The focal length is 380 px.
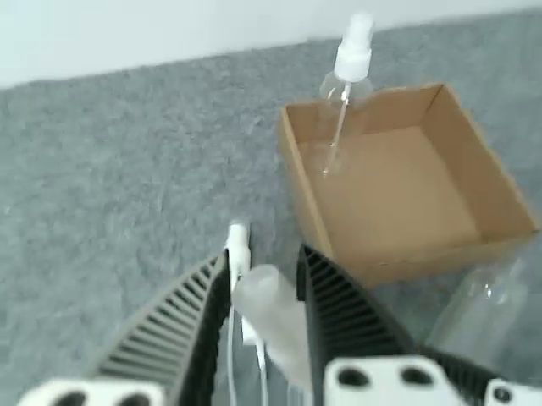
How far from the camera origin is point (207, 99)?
0.40m

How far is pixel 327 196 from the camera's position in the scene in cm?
34.4

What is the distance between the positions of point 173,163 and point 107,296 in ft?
0.43

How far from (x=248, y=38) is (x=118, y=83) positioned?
0.520ft

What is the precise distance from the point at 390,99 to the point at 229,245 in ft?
0.68

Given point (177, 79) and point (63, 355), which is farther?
point (177, 79)

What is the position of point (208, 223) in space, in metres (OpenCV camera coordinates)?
(-0.052, 0.014, 0.325)

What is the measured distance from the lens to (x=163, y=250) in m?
0.31

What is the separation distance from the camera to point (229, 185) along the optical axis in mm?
345

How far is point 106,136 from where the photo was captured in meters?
0.37

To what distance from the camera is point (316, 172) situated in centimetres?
35.6

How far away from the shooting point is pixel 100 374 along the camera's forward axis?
76mm

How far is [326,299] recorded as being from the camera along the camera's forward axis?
10.1cm

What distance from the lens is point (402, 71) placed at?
43.8 centimetres

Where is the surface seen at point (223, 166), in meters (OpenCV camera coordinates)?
(-0.043, -0.038, 0.356)

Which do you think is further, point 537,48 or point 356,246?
point 537,48

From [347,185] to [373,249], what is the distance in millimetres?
65

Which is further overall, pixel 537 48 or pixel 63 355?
pixel 537 48

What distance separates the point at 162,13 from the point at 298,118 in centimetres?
19.2

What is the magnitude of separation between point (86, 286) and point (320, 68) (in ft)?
1.04

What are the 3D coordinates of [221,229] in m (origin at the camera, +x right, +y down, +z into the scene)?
(-0.041, 0.019, 0.323)
